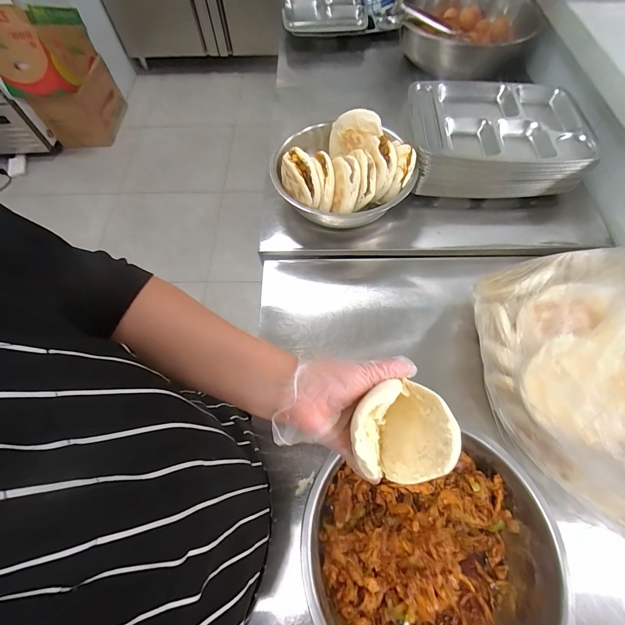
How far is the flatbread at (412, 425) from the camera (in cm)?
30.8
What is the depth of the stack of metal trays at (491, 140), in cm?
67.2
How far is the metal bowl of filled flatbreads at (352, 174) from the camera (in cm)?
62.4
